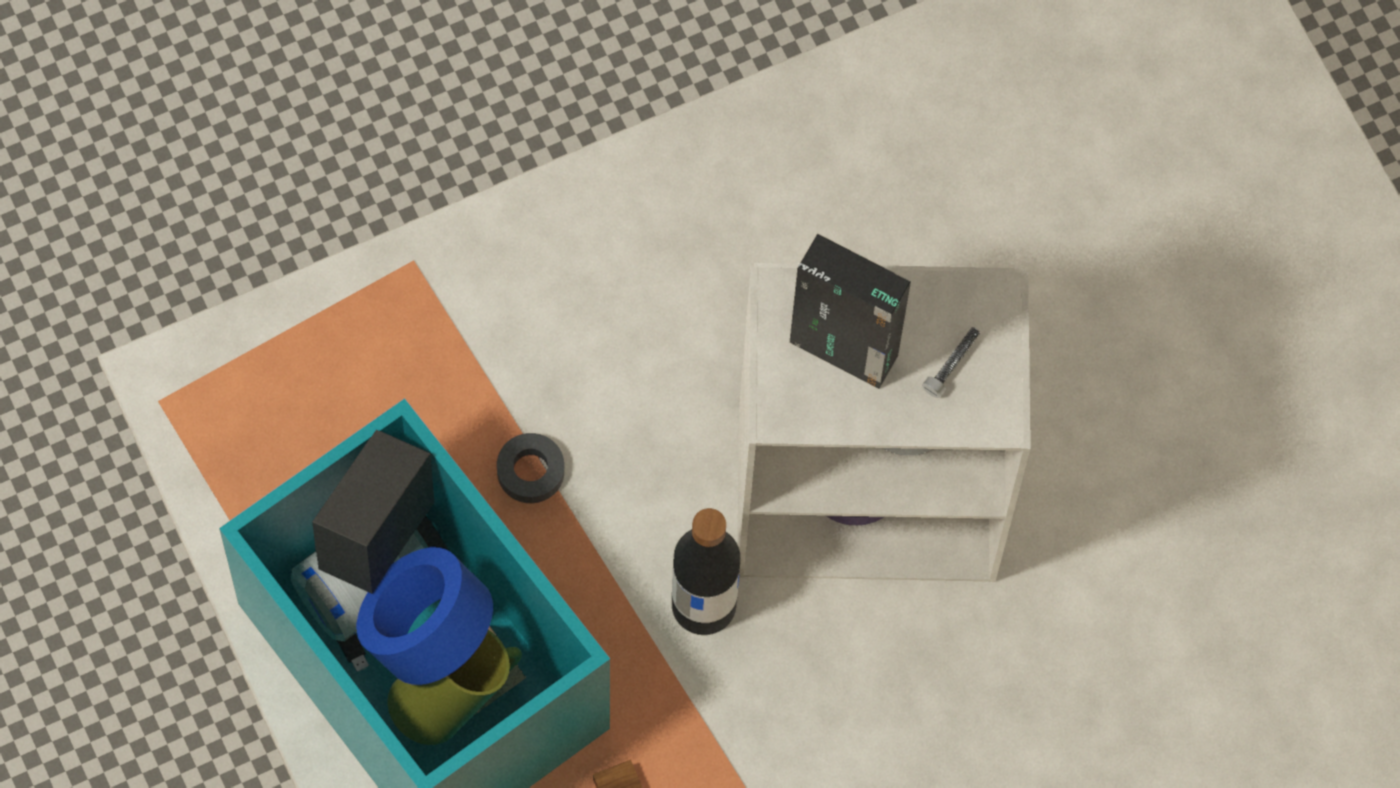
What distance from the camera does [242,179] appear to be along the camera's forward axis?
4972 millimetres

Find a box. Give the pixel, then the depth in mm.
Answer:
(848, 311), 3727 mm

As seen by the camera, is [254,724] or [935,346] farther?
[254,724]

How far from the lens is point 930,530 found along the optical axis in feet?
13.74

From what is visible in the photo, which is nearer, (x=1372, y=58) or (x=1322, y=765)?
(x=1322, y=765)

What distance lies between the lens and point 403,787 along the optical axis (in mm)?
3949

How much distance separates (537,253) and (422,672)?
0.53 metres

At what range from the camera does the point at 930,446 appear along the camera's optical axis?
12.574ft

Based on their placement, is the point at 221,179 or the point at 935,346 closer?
the point at 935,346

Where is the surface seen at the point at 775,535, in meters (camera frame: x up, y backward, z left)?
(-0.130, -4.184, -0.070)

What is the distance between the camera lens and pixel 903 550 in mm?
4182

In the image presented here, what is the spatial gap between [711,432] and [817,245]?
21.60 inches

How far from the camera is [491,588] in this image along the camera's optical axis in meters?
4.13

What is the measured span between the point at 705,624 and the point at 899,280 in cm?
54.7

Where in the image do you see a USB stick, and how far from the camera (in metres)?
[354, 652], 4.128 metres

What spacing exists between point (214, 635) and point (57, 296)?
42.5 centimetres

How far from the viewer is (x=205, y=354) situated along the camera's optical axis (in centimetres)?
424.1

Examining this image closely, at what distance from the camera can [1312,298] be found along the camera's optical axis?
4282 millimetres

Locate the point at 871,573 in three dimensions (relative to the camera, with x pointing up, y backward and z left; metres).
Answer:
(-0.165, -4.173, -0.158)
